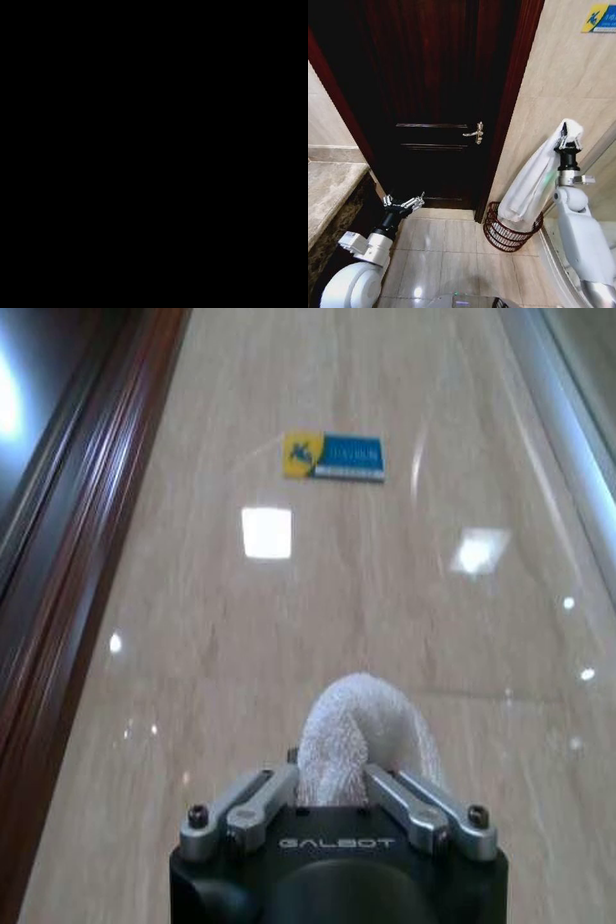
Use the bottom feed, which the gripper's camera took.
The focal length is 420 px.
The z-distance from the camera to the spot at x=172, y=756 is 38.4 centimeters.
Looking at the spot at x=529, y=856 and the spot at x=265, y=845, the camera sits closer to the spot at x=265, y=845.
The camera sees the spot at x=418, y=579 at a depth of 50.0 centimeters.
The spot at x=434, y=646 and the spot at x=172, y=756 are 28.5 centimeters apart.
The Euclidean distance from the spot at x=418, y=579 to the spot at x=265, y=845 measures 40.3 centimeters.
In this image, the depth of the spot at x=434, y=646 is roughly 46.0 centimeters.
